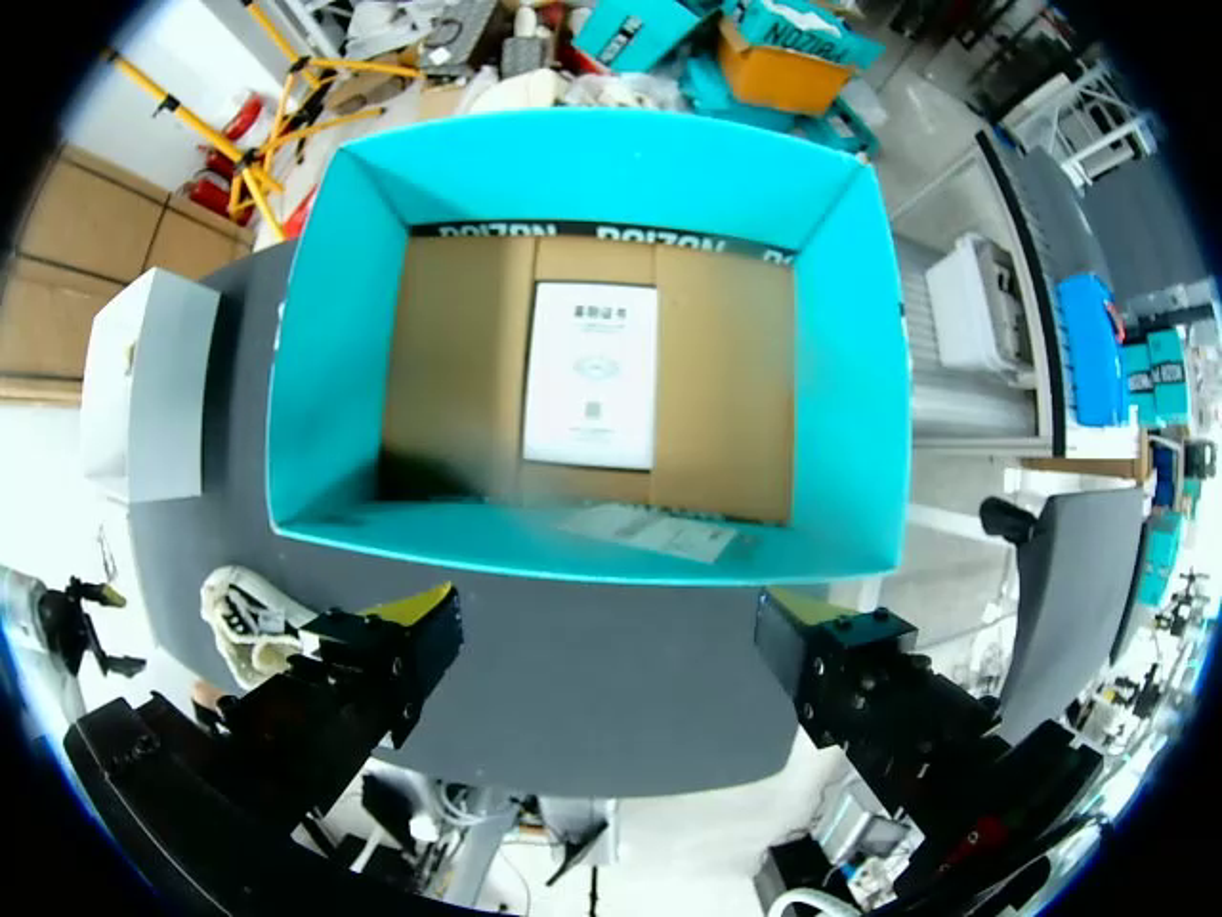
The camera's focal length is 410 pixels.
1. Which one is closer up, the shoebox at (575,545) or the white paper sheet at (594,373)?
the shoebox
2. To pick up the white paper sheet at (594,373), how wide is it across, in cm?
11.1 cm
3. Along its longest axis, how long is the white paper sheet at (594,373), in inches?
6.5 in
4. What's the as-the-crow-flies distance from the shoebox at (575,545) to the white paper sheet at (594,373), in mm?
165 mm
